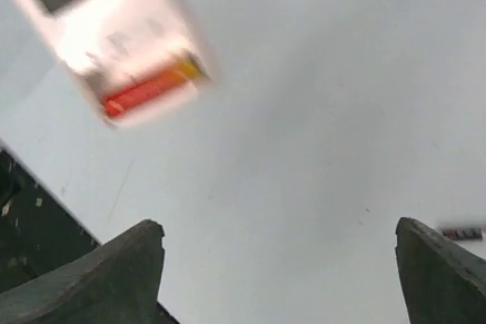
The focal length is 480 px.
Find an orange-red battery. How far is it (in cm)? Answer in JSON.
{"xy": [174, 75], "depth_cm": 18.3}
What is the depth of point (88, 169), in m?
0.429
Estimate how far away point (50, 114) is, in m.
0.445
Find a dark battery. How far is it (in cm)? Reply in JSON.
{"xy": [478, 233], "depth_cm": 35.8}
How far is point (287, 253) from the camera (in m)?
0.386
